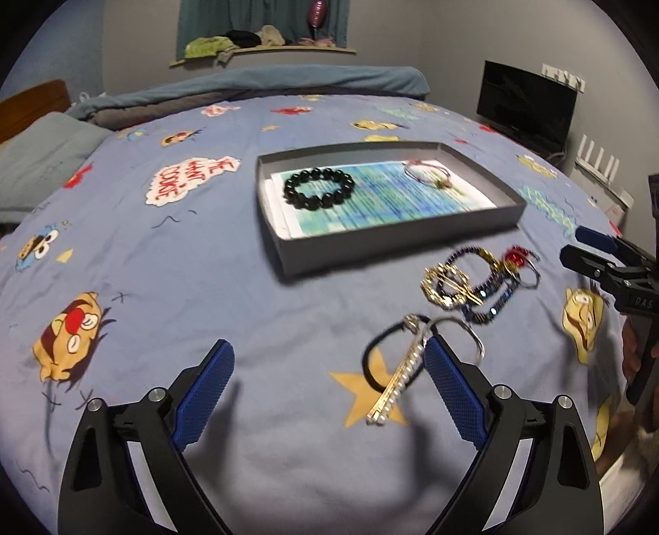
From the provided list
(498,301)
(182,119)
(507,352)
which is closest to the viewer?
(507,352)

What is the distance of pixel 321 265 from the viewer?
194mm

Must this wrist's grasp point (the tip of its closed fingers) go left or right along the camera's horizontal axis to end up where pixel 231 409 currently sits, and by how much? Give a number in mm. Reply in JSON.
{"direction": "left", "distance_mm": 54}

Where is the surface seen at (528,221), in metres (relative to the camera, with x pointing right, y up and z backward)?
(0.274, 0.069, -0.265)

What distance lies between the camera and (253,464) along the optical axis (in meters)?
0.10

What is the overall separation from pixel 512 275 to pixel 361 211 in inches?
6.49

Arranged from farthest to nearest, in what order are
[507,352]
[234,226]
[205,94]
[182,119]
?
[205,94], [182,119], [234,226], [507,352]

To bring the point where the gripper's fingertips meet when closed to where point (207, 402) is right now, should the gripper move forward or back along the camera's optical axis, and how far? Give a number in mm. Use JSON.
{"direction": "back", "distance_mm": 52}

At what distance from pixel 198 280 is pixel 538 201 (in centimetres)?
50.9

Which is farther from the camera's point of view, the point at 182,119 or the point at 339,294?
the point at 182,119

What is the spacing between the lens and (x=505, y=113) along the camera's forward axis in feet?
3.56

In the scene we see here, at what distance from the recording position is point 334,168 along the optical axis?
333mm

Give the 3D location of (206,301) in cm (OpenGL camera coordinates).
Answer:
(-9.1, -2.2, -17.2)

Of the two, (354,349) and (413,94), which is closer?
(354,349)

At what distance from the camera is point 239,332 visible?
0.15 metres

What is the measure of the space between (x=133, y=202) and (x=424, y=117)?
2.689ft

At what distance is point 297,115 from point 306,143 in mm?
281

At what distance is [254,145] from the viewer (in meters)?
0.41

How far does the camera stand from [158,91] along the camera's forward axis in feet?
2.30

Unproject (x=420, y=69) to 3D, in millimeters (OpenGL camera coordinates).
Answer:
(870, 1942, -1734)

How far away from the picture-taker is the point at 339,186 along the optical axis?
0.976 feet

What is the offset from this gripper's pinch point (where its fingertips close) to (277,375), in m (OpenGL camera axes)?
(-0.030, -0.025, -0.005)

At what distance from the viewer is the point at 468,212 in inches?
8.04

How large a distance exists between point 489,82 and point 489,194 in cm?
163.3

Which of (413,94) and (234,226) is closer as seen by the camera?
(234,226)

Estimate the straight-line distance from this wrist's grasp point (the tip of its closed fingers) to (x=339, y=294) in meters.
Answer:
0.06

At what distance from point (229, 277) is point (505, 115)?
1805 mm
